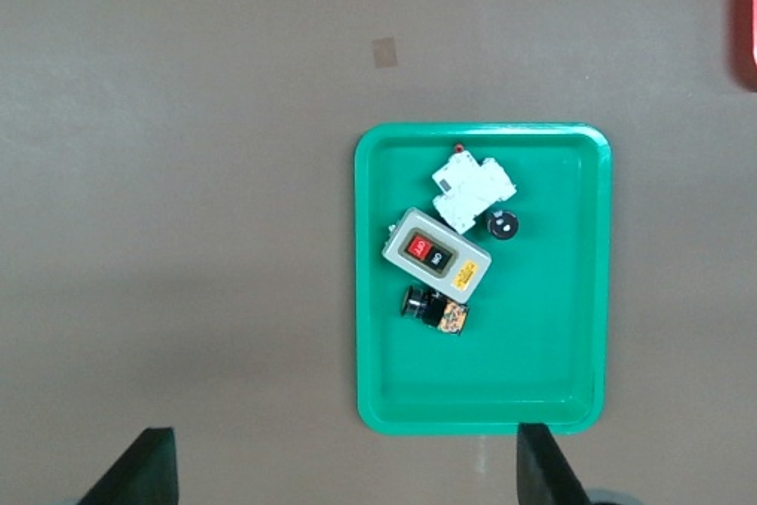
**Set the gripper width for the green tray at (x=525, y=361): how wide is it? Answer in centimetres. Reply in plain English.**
The physical width of the green tray at (x=525, y=361) comes out to 26.2 cm.

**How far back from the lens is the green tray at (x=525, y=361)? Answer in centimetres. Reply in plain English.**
The distance between the lens and the green tray at (x=525, y=361) is 63.3 cm.

